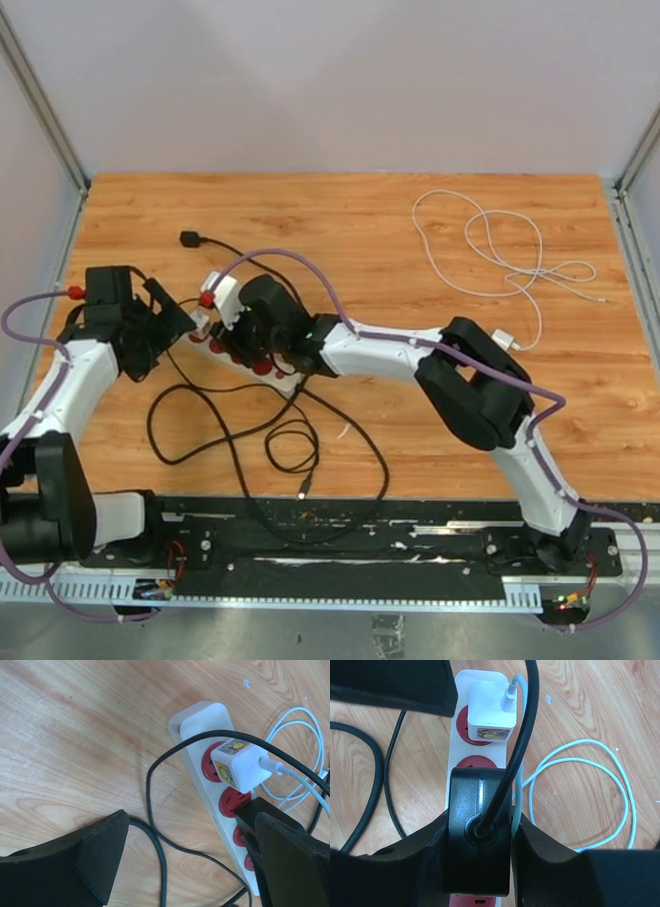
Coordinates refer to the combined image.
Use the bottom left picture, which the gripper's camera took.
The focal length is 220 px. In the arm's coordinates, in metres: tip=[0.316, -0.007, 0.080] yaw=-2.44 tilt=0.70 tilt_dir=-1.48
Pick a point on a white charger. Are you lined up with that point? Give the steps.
White charger: at (241, 765)
Going straight down, the gripper lands at: (160, 783)
Offset right in the image ≈ 0.042 m
Offset up in the image ≈ 0.028 m
Image right, in the arm's axes = (cos(yaw), sin(yaw)) = (cos(-2.44), sin(-2.44)) = (-0.764, -0.645)
Image up, in the arm's axes = (-sin(yaw), cos(yaw)) = (0.645, -0.764)
Move = offset right × image right + offset up × image up = 0.042 × (-0.764, -0.645) + 0.028 × (0.645, -0.764) = (-0.014, -0.048) m
Target = tip + move = (0.316, -0.007) + (-0.014, -0.048) = (0.302, -0.055) m
Distance to move = √((-0.014)² + (-0.048)²) = 0.050 m
Lined up (within 0.02 m)? 0.050 ≥ 0.02, so no
